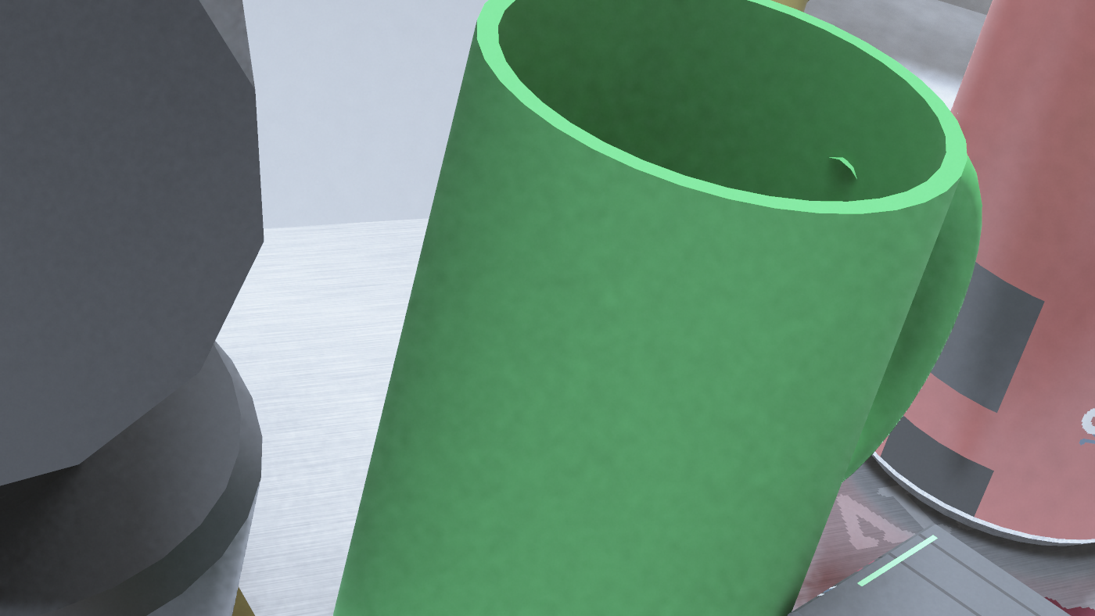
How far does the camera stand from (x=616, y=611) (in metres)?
0.295

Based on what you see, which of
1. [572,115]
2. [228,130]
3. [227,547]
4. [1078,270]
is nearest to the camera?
[228,130]

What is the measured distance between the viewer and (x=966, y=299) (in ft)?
1.276

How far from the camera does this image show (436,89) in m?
2.067

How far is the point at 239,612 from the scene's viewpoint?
0.338m

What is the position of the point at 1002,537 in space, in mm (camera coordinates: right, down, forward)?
(88, 45, 408)

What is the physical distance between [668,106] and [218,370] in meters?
0.082

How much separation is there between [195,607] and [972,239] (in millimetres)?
138

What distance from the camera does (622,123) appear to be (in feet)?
1.077

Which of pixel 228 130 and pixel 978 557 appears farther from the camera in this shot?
pixel 978 557

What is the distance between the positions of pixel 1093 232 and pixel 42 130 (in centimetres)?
20.3

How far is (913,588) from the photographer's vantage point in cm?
32.2

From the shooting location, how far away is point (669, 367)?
27.3cm

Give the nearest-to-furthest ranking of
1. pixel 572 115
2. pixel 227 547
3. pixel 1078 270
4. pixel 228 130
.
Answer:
pixel 228 130 → pixel 227 547 → pixel 572 115 → pixel 1078 270

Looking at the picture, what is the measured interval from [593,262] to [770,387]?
1.17 inches

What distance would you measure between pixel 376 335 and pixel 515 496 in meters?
0.131

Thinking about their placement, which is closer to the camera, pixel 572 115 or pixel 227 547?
pixel 227 547

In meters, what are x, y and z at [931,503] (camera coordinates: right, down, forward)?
(0.075, 0.038, 0.408)

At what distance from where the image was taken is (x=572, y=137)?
0.264 metres

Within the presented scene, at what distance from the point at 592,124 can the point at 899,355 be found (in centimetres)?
7.0

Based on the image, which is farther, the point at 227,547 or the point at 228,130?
the point at 227,547

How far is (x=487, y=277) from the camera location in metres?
0.281

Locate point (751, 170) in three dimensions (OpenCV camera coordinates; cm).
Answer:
(3.2, -2.2, 33.0)
